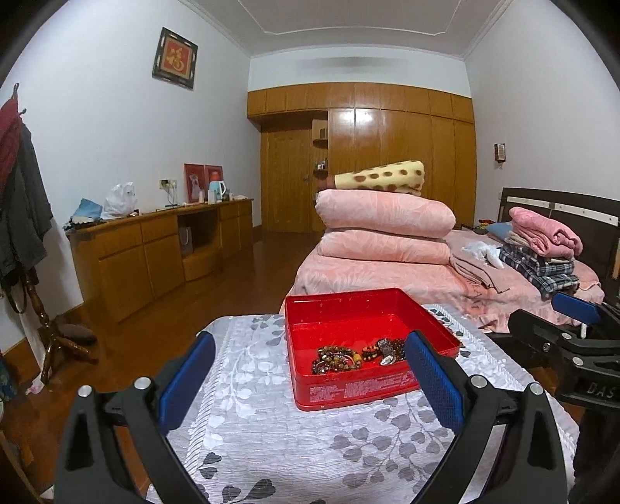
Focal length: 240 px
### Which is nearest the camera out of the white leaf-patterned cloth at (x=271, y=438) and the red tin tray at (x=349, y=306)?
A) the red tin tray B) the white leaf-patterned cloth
B) the white leaf-patterned cloth

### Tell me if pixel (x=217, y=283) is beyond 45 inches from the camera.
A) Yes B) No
A) Yes

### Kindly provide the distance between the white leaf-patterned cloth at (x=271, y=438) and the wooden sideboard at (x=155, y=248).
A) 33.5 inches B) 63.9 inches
B) 63.9 inches

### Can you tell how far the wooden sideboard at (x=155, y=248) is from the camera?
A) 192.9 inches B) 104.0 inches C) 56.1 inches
C) 56.1 inches

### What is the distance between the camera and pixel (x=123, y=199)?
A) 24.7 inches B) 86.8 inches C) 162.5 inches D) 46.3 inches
D) 46.3 inches

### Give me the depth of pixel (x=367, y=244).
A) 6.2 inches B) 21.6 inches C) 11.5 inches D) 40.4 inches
D) 40.4 inches

